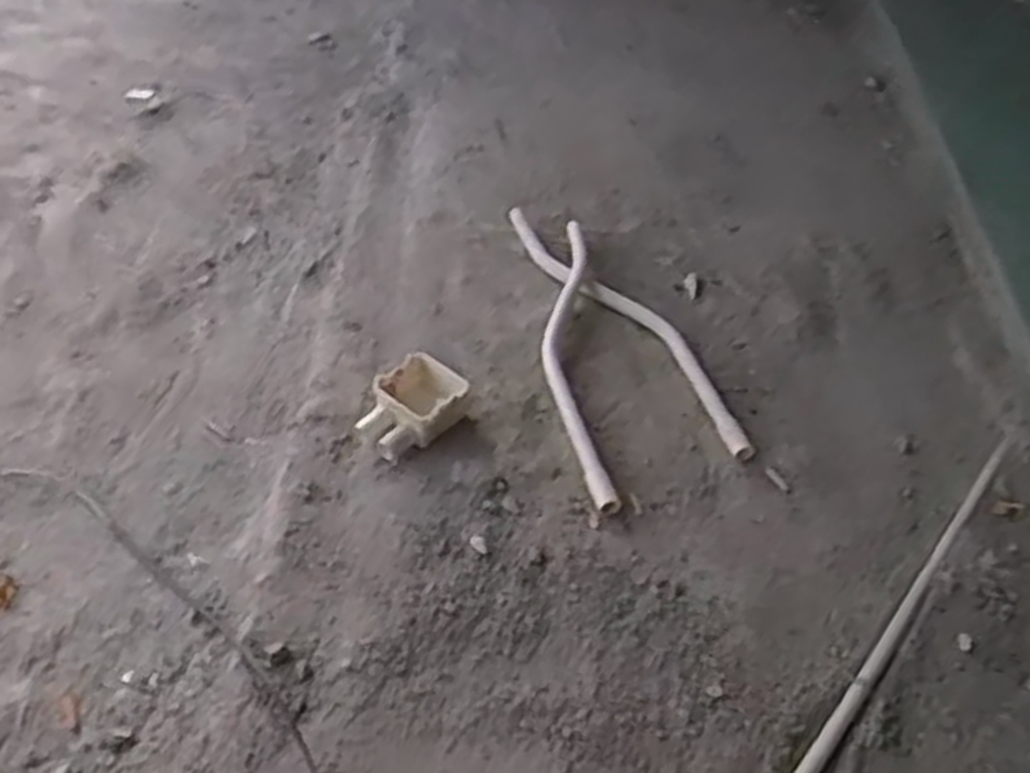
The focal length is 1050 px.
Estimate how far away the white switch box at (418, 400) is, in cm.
113.7
